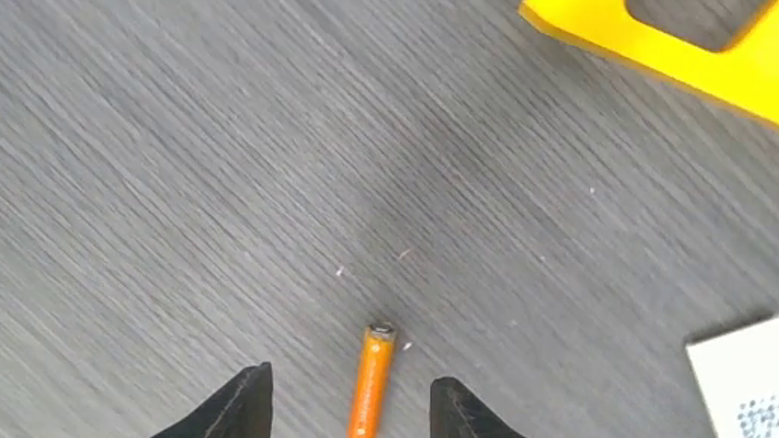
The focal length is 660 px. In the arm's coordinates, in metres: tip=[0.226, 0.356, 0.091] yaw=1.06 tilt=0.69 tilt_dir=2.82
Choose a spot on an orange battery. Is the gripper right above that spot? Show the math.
Orange battery: at (378, 340)
Where the gripper would land: (386, 316)
Offset right in the picture ≈ -0.002 m
Offset up in the picture ≈ -0.005 m
Picture right, in the arm's axes = (cos(yaw), sin(yaw)) = (cos(1.06), sin(1.06)) = (0.489, 0.872)
Picture up, in the arm's axes = (-sin(yaw), cos(yaw)) = (-0.872, 0.489)
Move = offset right * picture right + offset up * picture up = -0.002 * (0.489, 0.872) + (-0.005) * (-0.872, 0.489) = (0.003, -0.004) m
Goal = tip + move = (0.226, 0.356) + (0.003, -0.004) = (0.229, 0.352) m
Distance to move = sqrt(0.003^2 + (-0.004)^2) = 0.005 m
Lined up (within 0.02 m)? 0.005 < 0.02, so yes
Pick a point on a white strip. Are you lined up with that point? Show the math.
White strip: at (742, 363)
Where the gripper would land: (386, 316)
Offset right in the picture ≈ 0.115 m
Offset up in the picture ≈ -0.010 m
Picture right, in the arm's axes = (cos(yaw), sin(yaw)) = (cos(1.06), sin(1.06)) = (0.489, 0.872)
Picture up, in the arm's axes = (-sin(yaw), cos(yaw)) = (-0.872, 0.489)
Move = offset right * picture right + offset up * picture up = 0.115 * (0.489, 0.872) + (-0.010) * (-0.872, 0.489) = (0.065, 0.095) m
Goal = tip + move = (0.226, 0.356) + (0.065, 0.095) = (0.291, 0.451) m
Distance to move = sqrt(0.065^2 + 0.095^2) = 0.115 m
Lined up (within 0.02 m)? 0.115 >= 0.02, so no
